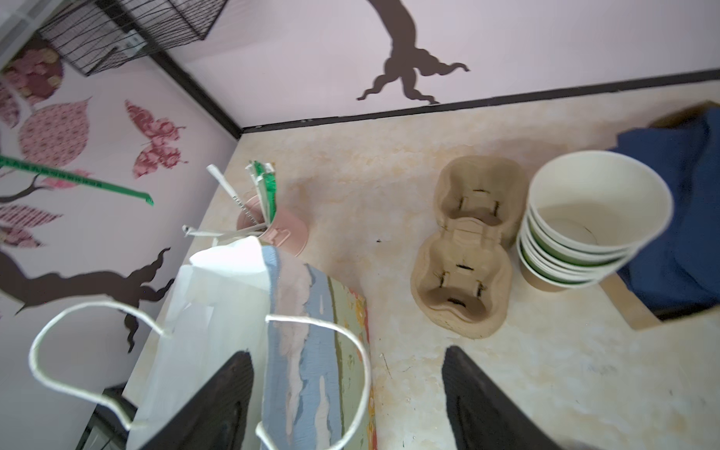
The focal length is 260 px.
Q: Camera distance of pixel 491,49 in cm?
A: around 48.8 centimetres
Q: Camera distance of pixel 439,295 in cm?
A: around 35.1 centimetres
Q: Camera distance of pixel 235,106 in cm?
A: around 76.5 centimetres
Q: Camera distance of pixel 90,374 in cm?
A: around 58.0 centimetres
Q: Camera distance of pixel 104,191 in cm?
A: around 56.8 centimetres
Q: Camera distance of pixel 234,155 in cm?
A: around 78.8 centimetres
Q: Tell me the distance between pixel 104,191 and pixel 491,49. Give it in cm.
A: around 87.6 centimetres
